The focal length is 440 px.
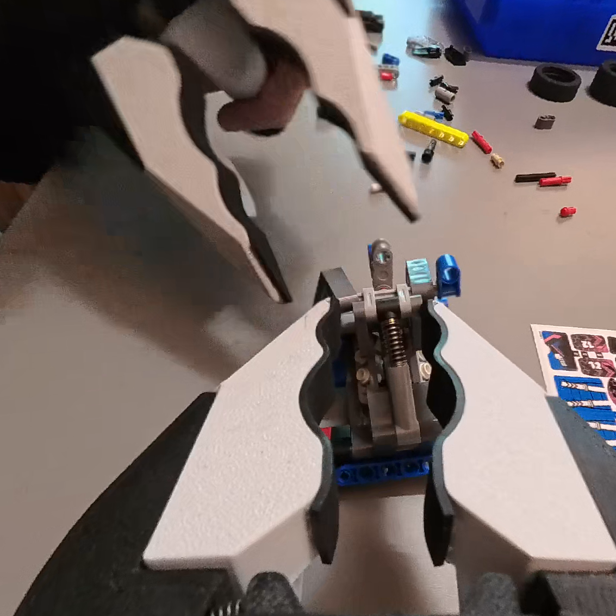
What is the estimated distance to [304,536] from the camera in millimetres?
69

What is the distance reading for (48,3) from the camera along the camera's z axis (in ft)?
0.574

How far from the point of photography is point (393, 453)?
0.489ft

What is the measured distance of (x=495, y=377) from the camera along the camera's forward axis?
9.1 cm

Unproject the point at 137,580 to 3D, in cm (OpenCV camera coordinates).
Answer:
(-2.2, 3.8, 6.2)

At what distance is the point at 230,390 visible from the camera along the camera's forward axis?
0.097 m

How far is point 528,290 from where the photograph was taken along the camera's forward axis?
230mm

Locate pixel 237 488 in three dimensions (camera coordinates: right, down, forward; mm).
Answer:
(-11, 31, 73)

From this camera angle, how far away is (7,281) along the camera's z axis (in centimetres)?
23.8

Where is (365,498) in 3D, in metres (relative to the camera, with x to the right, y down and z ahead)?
(0.023, 0.075, 0.162)

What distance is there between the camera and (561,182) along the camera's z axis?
0.290 meters

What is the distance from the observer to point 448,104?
0.364 meters
